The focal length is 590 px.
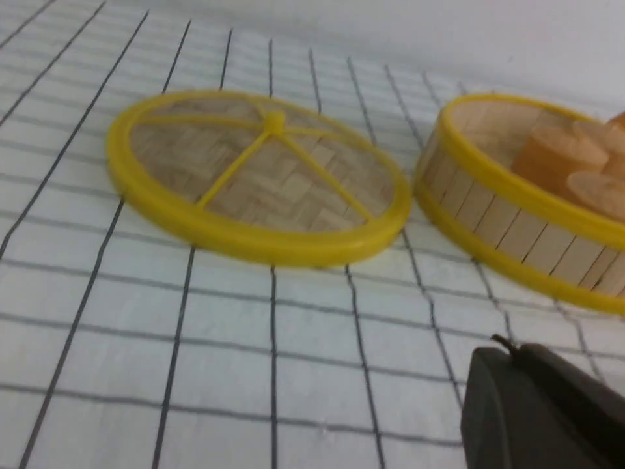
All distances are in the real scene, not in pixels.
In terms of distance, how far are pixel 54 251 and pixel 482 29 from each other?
58.1 centimetres

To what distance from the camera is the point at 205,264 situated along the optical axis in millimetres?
325

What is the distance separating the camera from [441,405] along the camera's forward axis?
28.9 cm

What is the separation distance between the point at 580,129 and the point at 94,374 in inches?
16.14

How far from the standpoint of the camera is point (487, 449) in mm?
102

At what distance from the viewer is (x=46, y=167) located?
357 mm

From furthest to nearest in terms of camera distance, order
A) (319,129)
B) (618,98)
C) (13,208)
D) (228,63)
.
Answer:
(618,98), (228,63), (319,129), (13,208)

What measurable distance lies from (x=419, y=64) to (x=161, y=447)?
23.98 inches

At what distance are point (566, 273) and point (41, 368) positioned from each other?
310mm

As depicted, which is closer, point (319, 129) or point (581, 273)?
point (581, 273)

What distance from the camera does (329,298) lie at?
33.0 cm

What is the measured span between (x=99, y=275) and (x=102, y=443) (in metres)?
0.098

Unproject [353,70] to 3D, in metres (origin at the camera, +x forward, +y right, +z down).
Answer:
(0.653, 0.045, -0.181)

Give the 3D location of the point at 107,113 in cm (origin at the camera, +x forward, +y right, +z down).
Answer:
(43.1, -15.3, -9.0)

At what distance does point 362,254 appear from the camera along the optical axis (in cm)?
36.3

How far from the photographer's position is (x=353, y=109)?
1.849 ft

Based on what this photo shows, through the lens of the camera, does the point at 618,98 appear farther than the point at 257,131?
Yes

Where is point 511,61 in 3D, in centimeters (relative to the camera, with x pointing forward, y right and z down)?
(73.6, 24.1, -21.0)

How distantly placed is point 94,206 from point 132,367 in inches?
4.85

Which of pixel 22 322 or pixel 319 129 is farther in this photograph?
pixel 319 129

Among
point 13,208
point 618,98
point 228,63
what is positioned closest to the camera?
point 13,208

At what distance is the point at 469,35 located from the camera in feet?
2.330

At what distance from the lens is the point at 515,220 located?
0.382 m
